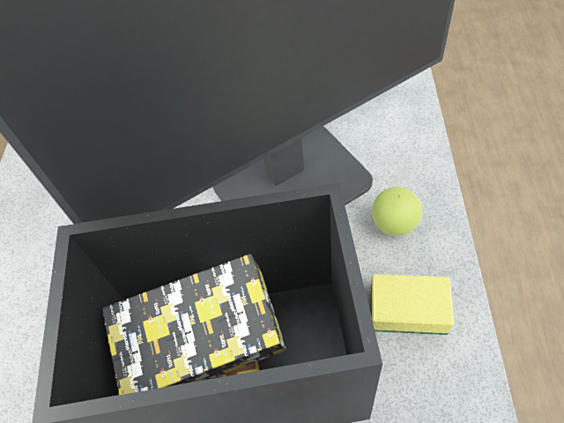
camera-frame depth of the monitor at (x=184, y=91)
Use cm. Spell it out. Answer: fifty-eight centimetres
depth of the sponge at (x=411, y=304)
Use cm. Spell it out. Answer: sixty-six centimetres
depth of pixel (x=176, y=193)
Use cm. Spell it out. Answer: sixty-nine centimetres
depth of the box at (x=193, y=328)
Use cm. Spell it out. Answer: fifty-six centimetres
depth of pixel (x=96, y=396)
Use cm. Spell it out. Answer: fifty-six centimetres
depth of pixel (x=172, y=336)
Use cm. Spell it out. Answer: fifty-six centimetres
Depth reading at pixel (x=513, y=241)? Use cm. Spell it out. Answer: one hundred fifty-one centimetres
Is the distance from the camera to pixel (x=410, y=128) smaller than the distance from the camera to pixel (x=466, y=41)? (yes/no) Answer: yes
